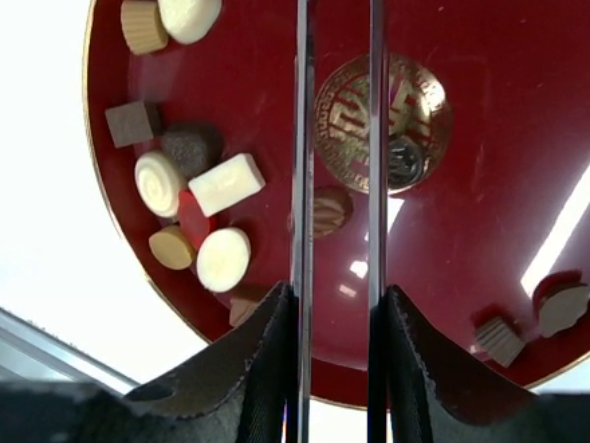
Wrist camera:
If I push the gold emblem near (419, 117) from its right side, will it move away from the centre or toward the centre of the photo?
Toward the centre.
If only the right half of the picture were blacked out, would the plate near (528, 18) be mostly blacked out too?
Yes.
